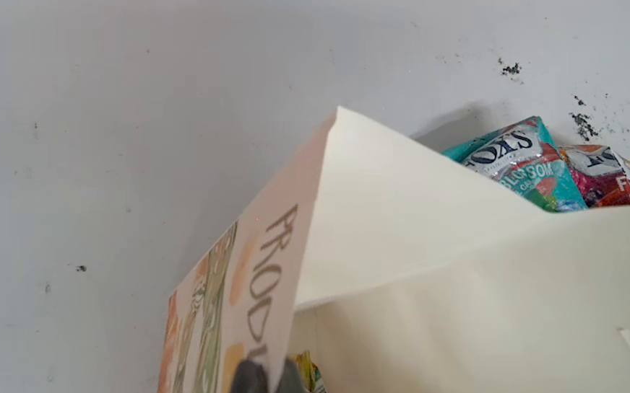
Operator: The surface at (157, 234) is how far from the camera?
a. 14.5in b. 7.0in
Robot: a
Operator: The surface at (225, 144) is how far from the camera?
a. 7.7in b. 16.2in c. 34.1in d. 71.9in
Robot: b
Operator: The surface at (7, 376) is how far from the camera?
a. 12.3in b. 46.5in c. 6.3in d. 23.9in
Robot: a
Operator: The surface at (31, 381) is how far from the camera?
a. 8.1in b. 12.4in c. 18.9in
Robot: b
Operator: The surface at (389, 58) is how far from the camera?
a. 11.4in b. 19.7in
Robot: b
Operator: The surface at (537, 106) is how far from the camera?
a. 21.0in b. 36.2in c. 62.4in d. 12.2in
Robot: a
